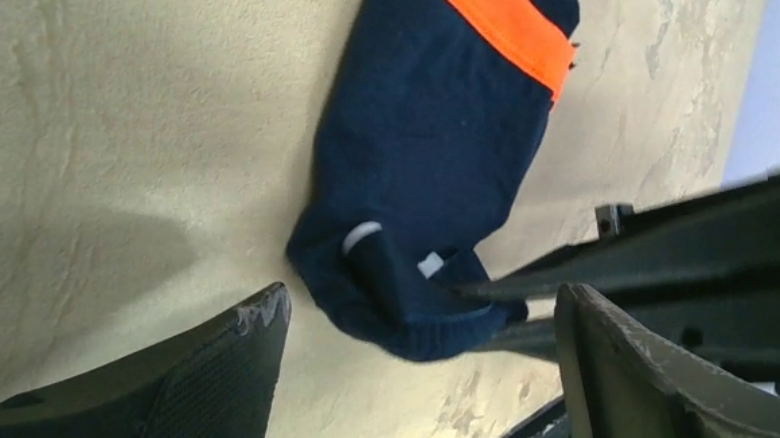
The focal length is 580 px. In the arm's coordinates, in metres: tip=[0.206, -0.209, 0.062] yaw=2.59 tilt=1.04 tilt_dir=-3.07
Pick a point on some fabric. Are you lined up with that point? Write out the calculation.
Fabric: at (457, 49)
Where the gripper would land, going straight down: (304, 251)
Error right in the picture ≈ 0.060 m
Error up in the picture ≈ 0.058 m
Picture right, in the arm's axes = (cos(yaw), sin(yaw)) = (cos(2.59), sin(2.59)) = (-0.852, 0.524)
Picture up, in the arm's axes = (-sin(yaw), cos(yaw)) = (-0.524, -0.852)
Move = error right × picture right + error up × picture up = 0.060 × (-0.852, 0.524) + 0.058 × (-0.524, -0.852) = (-0.082, -0.018) m
Target = tip + move = (0.206, -0.209) + (-0.082, -0.018) = (0.124, -0.227) m
Distance to move = √((-0.082)² + (-0.018)²) = 0.084 m
Lined up (within 0.02 m)? 0.084 ≥ 0.02, so no
